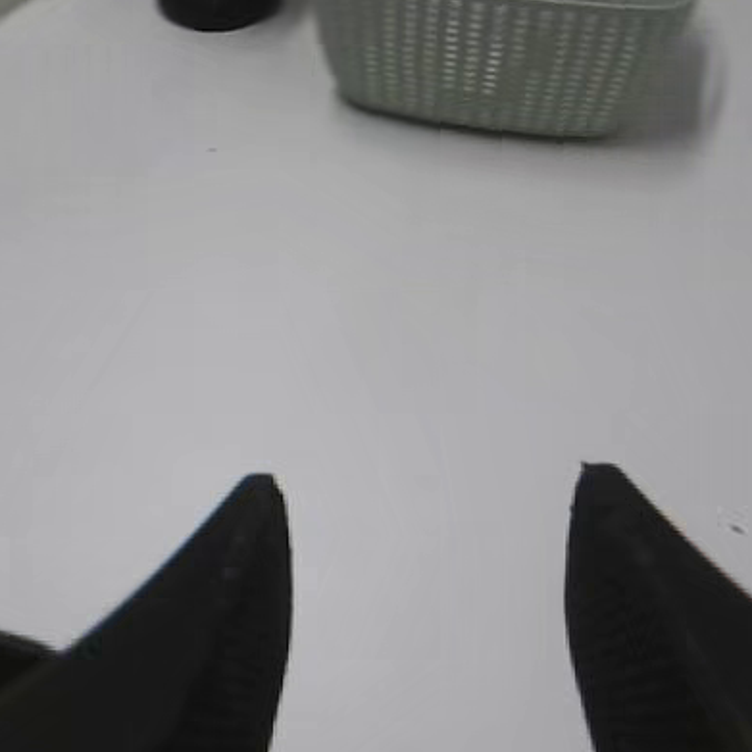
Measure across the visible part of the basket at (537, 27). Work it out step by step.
True size ≈ 18.4 cm
Edges: (320, 28), (681, 28)
Apparent size = 681 - 320 = 361 px
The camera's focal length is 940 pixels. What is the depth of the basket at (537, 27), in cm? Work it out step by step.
Depth = focal length × true size / apparent size = 940 × 18.4 / 361 = 47.9 cm
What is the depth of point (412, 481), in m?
0.384
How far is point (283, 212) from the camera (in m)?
0.480
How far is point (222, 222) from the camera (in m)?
0.474
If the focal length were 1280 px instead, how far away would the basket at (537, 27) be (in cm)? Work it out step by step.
Depth = focal length × true size / apparent size = 1280 × 18.4 / 361 = 65.2 cm
